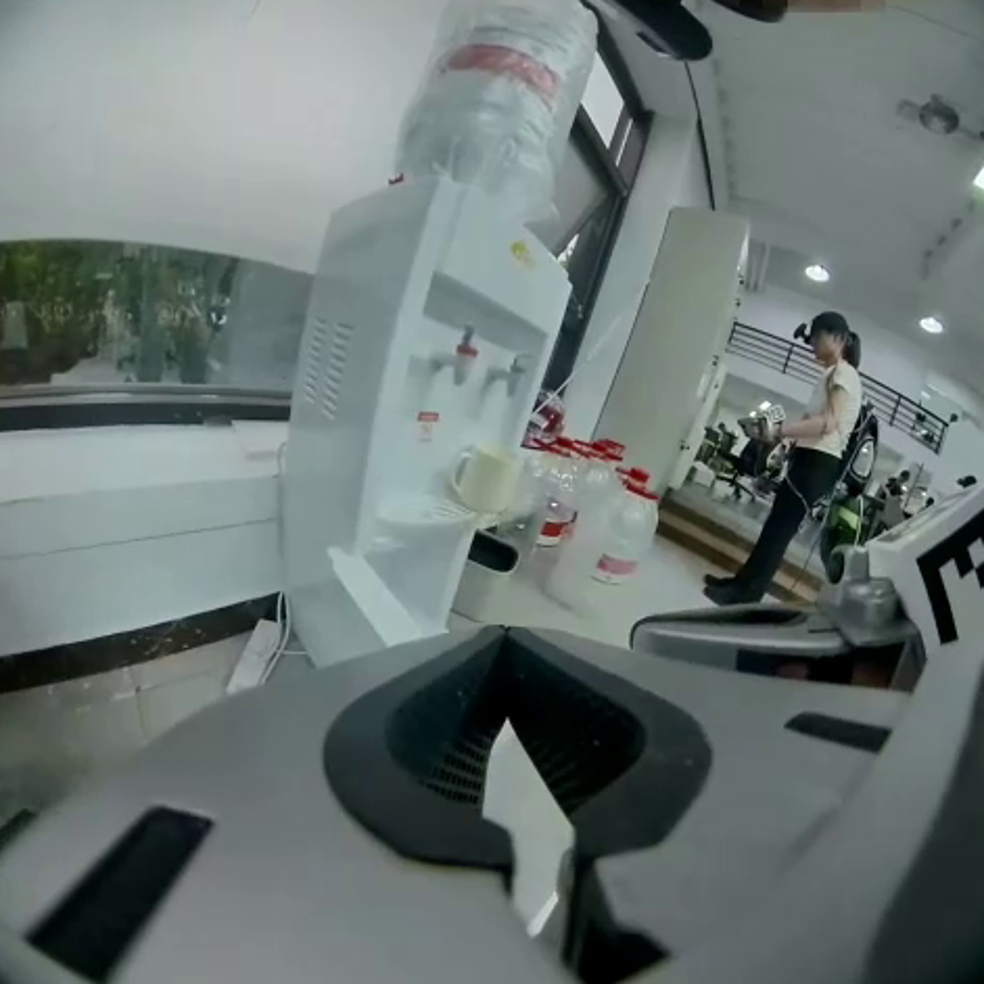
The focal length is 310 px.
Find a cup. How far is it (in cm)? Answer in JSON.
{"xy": [487, 473], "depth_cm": 45.7}
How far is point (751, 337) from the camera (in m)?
5.66
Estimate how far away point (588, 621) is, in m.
1.01
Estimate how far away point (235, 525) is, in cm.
47.2
